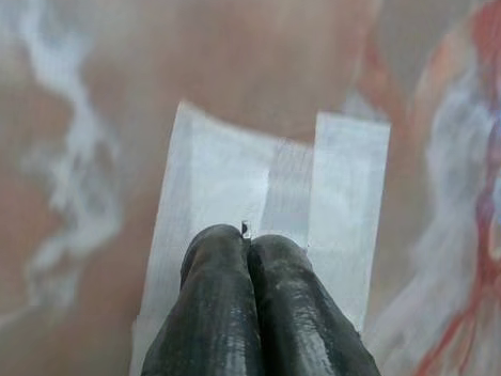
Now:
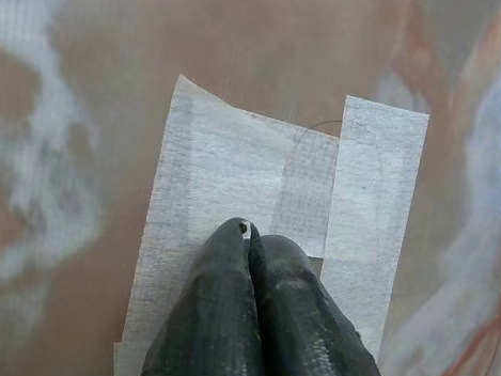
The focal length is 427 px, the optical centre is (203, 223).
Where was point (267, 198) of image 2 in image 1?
[256, 197]
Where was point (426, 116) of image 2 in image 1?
[388, 128]
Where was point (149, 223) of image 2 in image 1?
[159, 219]
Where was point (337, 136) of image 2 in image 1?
[312, 145]
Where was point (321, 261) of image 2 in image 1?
[305, 252]
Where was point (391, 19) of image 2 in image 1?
[351, 50]
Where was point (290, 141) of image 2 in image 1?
[272, 150]
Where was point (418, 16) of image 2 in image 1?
[374, 46]
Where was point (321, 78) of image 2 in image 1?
[295, 99]
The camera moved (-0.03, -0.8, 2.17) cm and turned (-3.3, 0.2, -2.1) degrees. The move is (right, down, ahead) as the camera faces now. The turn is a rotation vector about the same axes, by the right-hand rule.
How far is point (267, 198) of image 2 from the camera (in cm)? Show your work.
Same point in image 1: (256, 197)
Lens distortion: small
With the camera's turn undone = (256, 197) rotated by (3.3, -0.2, 2.1) degrees = (256, 174)
Shift in y = 174 - 198 = -24 px
Pixels from centre = 174 - 223 = -49 px
Depth = (focal length * move down - pixels from centre * move ahead) / shift = (427 * (-0.8) - (-49) * 2.17) / (-24) = (-341.6 - (-106.33)) / (-24) = -235.27 / (-24) = 9.8 cm
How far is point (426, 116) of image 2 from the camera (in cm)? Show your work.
Same point in image 1: (388, 128)
Lens distortion: small
With the camera's turn undone = (388, 128) rotated by (3.3, -0.2, 2.1) degrees = (393, 109)
Shift in x = 393 - 426 = -33 px
Pixels from centre = 393 - 203 = 190 px
Depth = (focal length * move right - pixels from centre * move ahead) / shift = (427 * (-0.03) - 190 * 2.17) / (-33) = (-12.81 - 412.3) / (-33) = -425.11 / (-33) = 12.9 cm
